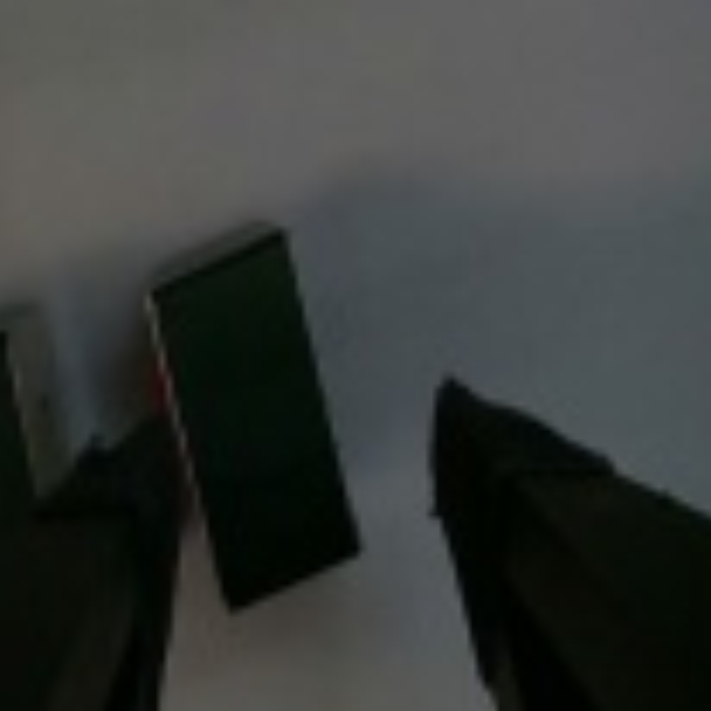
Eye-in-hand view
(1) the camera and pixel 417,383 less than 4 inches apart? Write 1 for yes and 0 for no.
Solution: 0
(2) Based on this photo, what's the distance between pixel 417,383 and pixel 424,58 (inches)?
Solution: 1.6 inches
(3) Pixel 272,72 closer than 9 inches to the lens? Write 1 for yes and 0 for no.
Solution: 1
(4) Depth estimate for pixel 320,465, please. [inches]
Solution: 5.9 inches
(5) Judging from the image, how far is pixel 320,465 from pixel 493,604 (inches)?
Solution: 1.3 inches
